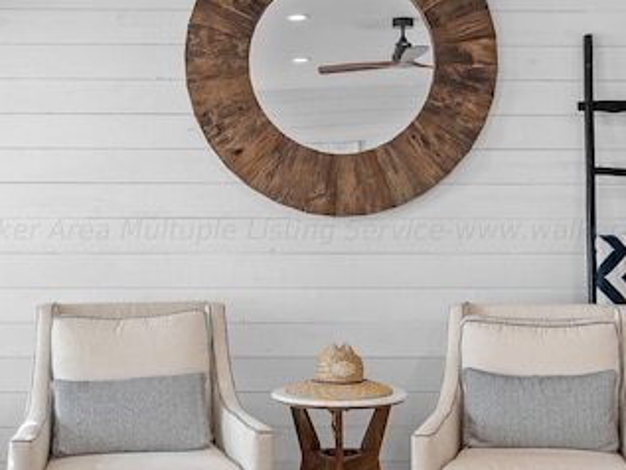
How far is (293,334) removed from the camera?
3986mm

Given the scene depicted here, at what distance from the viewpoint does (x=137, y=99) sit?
3987 millimetres

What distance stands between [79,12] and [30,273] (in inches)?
39.2

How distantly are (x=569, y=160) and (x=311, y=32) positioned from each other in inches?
42.9

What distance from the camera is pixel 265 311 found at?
3991mm

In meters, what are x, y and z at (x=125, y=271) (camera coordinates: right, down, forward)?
(-0.71, 0.14, 4.00)

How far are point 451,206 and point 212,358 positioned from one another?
107 cm

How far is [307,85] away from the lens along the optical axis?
394cm

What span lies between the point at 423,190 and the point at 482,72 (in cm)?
50

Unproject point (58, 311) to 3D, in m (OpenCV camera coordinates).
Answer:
(-0.86, 0.26, 3.61)

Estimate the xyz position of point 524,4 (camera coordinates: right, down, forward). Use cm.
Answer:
(80, -87, 395)

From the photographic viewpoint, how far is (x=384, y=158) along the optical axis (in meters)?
3.94

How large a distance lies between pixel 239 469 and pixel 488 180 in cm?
153

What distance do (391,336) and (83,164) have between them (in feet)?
4.36

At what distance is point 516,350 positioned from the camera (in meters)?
3.46

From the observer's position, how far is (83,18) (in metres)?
3.98

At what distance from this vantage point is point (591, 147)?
3.86 m

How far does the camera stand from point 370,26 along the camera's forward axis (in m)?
3.94
